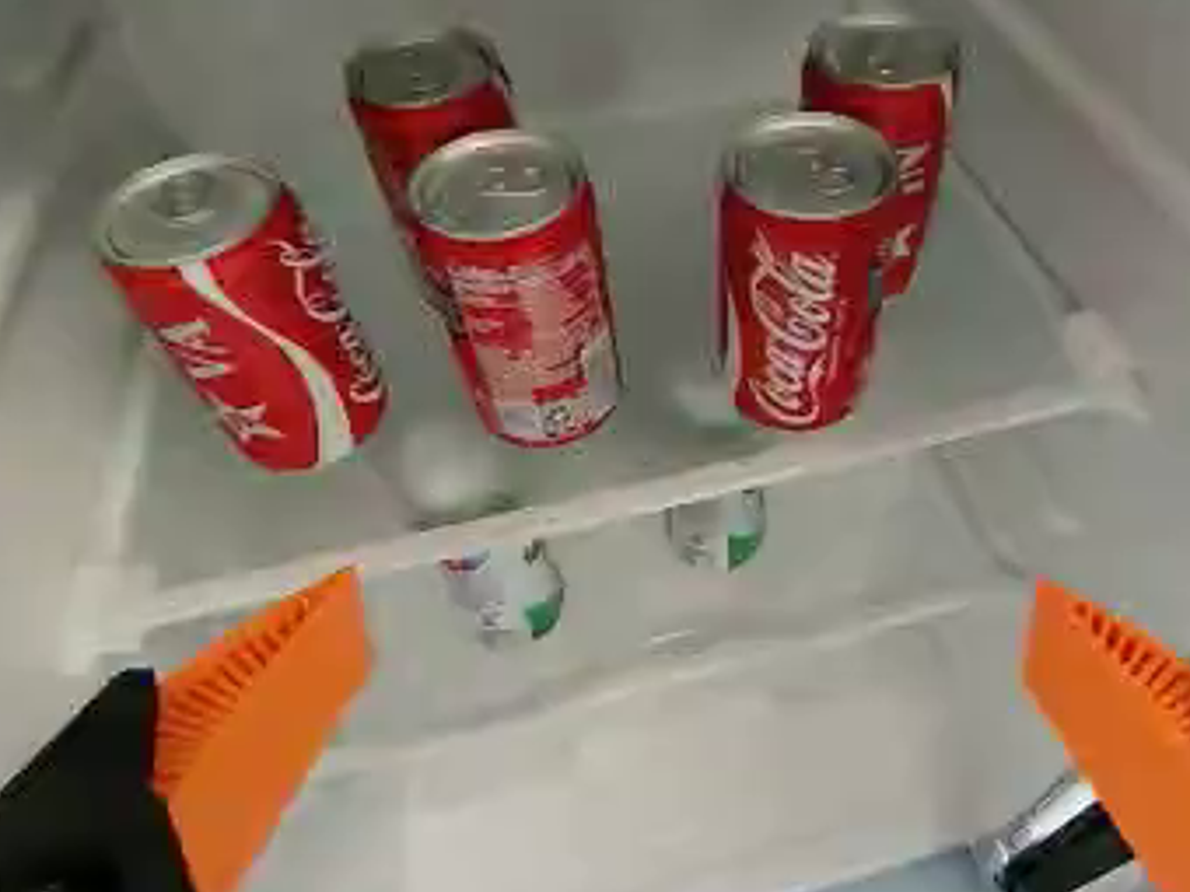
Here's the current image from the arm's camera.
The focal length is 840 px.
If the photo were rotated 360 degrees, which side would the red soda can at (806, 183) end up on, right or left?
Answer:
Right.
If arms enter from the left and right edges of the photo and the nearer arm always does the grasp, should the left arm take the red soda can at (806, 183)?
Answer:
No.
